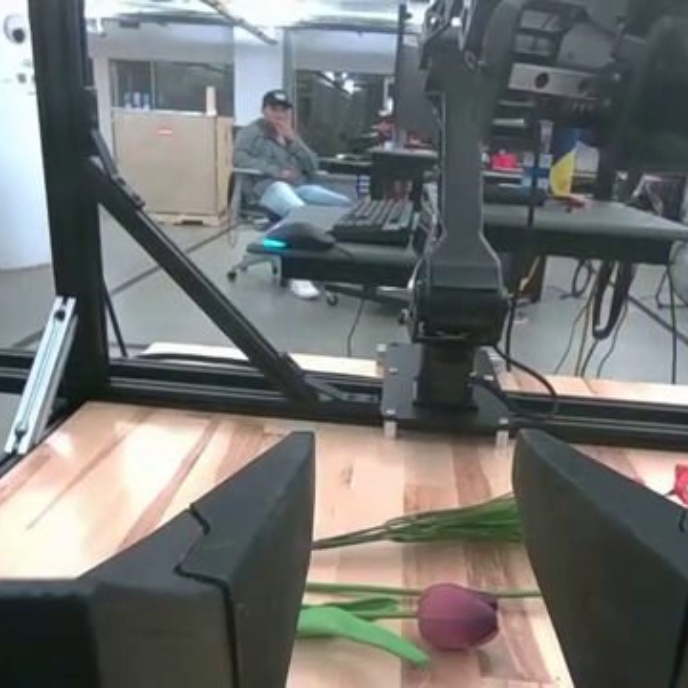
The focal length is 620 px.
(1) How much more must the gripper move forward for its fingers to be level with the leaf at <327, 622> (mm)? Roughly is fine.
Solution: 174 mm
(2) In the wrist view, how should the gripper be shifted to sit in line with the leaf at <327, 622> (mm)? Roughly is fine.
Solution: left 27 mm, then down 210 mm
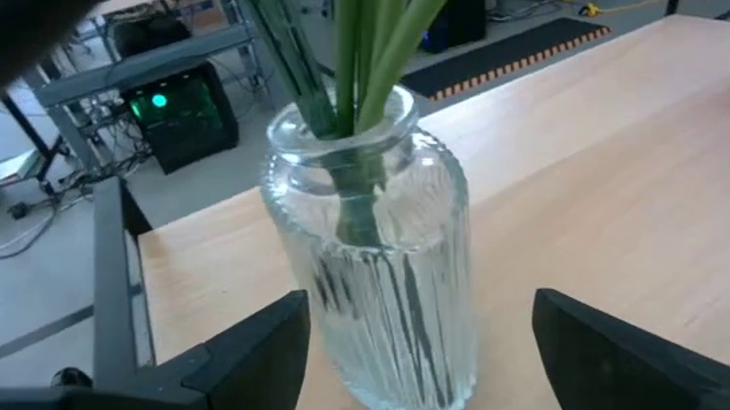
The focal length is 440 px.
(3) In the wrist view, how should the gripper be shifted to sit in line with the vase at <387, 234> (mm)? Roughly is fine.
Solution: left 10 mm, then up 22 mm
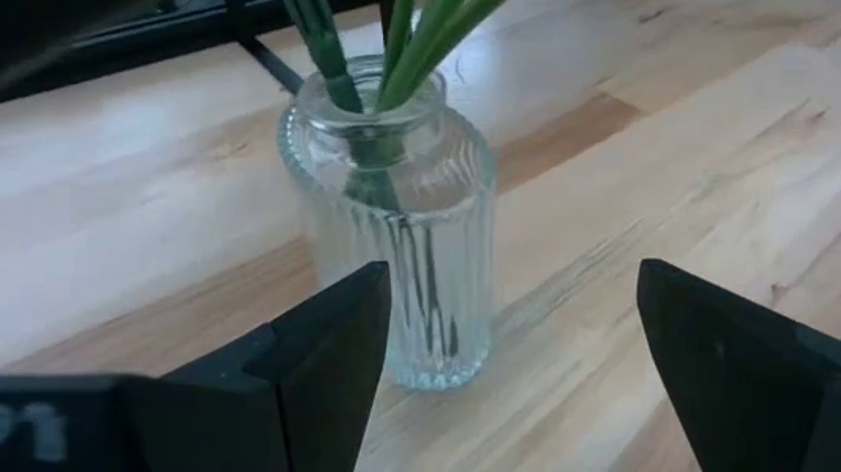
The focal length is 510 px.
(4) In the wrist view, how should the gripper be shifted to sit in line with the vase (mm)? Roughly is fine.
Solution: left 28 mm, then up 21 mm
